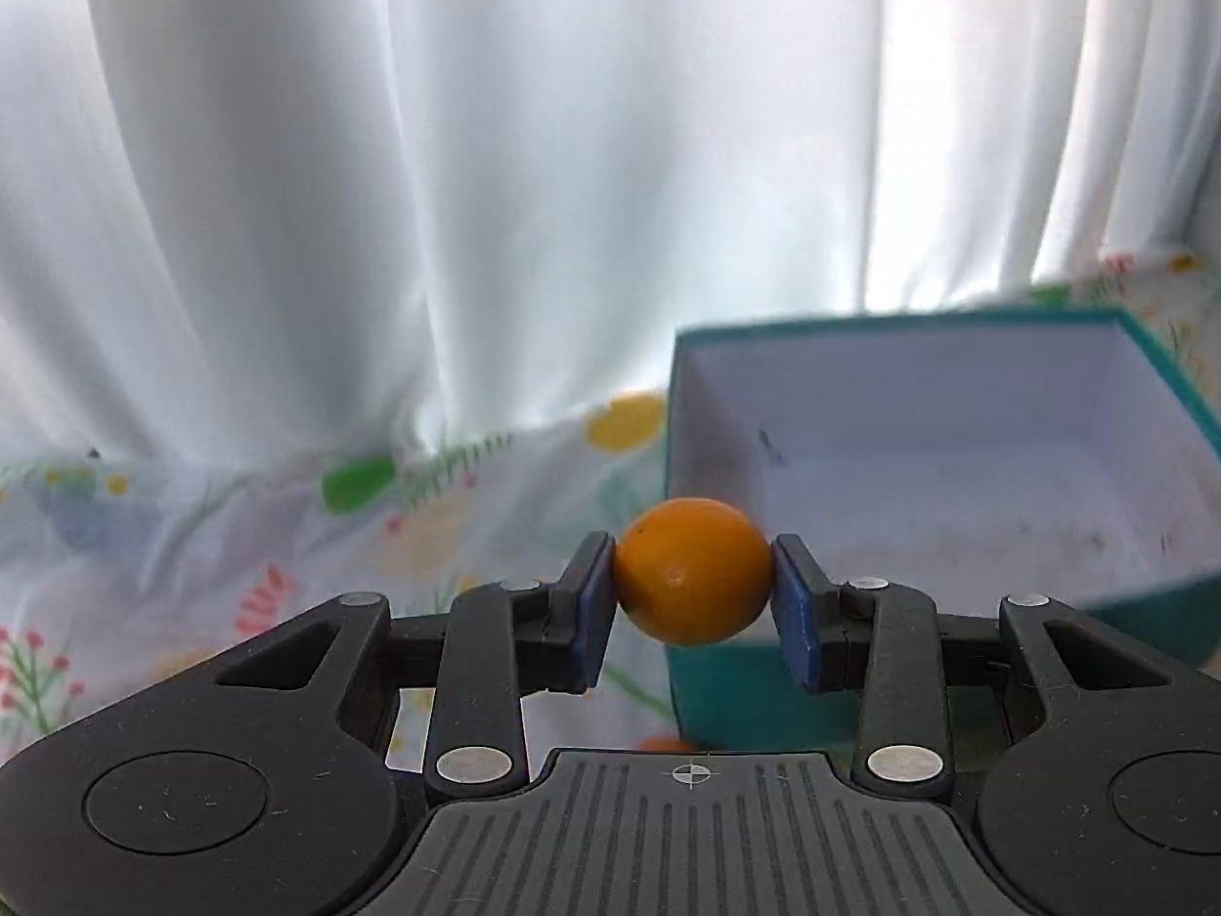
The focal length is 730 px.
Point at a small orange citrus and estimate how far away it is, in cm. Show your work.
Location: (694, 566)
Edge pixels: (694, 498), (694, 645)
Apparent span = 645 - 498 = 147 px
Actual span: about 2.8 cm
Depth = focal length * actual span / apparent span = 730 * 2.8 / 147 = 13.9 cm
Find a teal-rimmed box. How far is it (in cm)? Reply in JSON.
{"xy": [992, 398], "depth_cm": 44.0}
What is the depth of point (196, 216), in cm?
33.0
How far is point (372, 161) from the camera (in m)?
0.365
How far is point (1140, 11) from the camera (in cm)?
43.6
